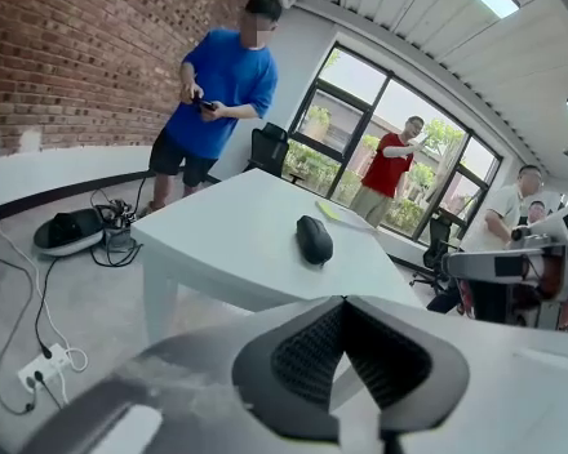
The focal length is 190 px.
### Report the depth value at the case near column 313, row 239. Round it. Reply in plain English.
The case near column 313, row 239 has a depth from the camera of 16 inches.

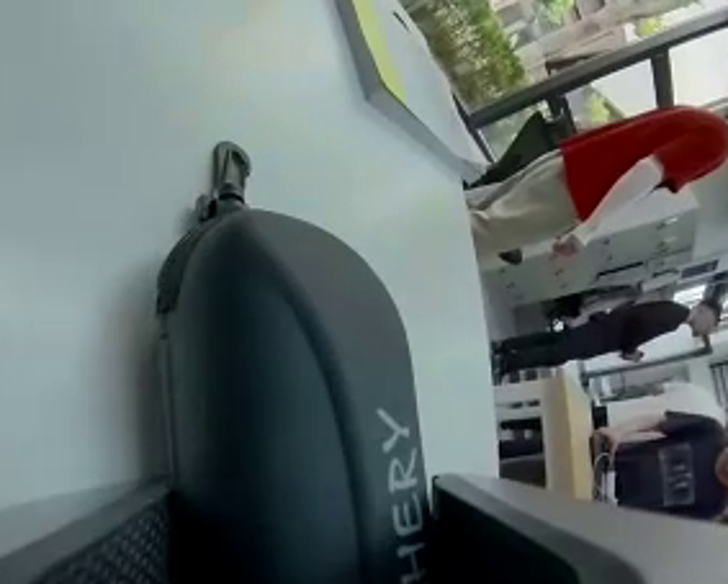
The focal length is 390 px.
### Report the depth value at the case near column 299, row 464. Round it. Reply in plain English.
The case near column 299, row 464 has a depth from the camera of 4 inches.

